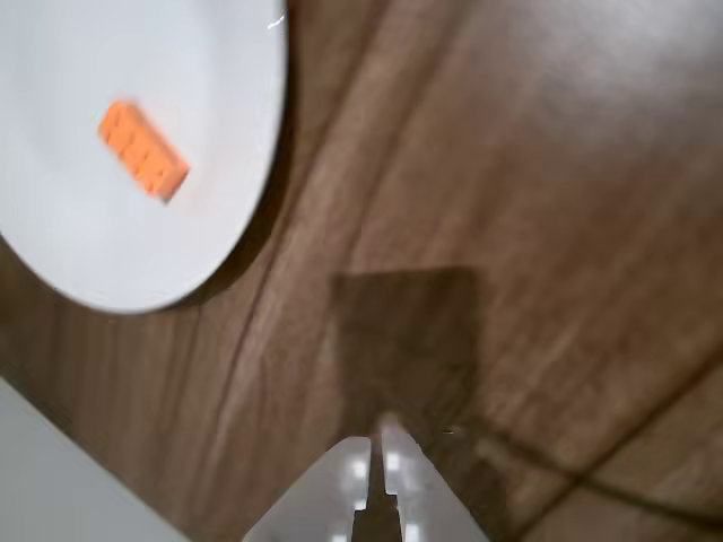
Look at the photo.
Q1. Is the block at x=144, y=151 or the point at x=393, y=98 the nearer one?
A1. the point at x=393, y=98

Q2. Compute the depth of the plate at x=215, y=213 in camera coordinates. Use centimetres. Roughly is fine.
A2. It's about 16 centimetres away.

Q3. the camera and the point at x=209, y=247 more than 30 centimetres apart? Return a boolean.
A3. false

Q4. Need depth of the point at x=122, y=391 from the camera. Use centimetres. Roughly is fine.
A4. That's 25 centimetres.

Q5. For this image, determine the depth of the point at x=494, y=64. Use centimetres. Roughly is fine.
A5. The depth is 12 centimetres.

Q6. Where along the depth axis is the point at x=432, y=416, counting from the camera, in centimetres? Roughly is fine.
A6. 16 centimetres or so.

